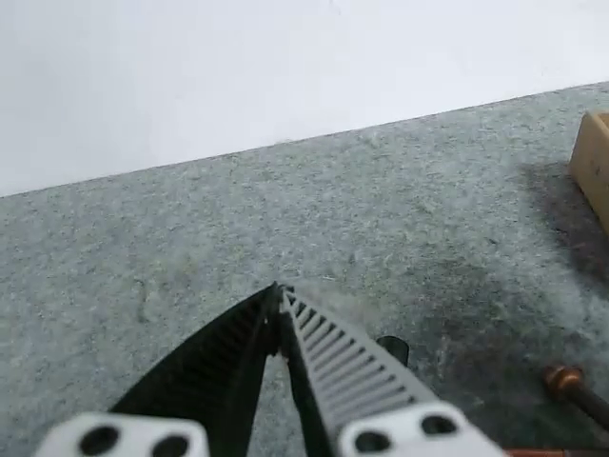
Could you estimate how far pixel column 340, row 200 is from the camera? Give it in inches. 14.1
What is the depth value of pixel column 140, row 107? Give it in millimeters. 417
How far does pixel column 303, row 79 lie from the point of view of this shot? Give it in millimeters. 426
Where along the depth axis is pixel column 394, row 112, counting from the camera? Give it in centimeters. 46.0
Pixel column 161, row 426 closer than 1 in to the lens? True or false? false
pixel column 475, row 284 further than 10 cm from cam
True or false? true
